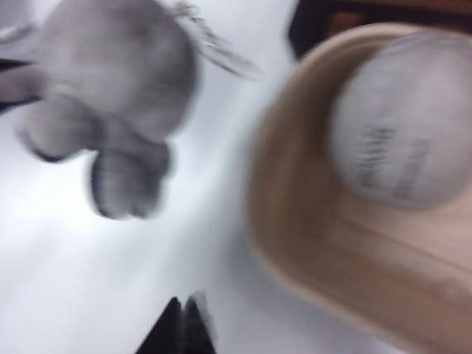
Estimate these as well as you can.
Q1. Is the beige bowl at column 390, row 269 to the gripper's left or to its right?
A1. right

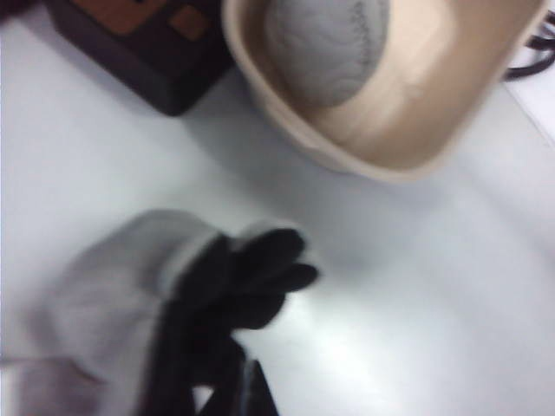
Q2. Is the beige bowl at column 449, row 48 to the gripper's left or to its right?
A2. right

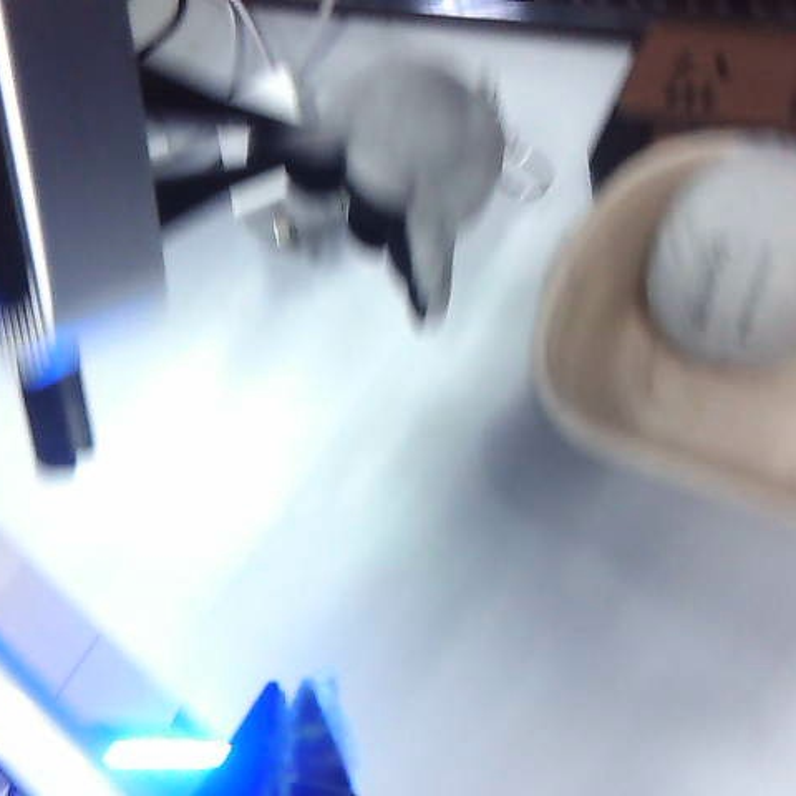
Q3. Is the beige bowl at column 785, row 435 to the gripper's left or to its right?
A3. right

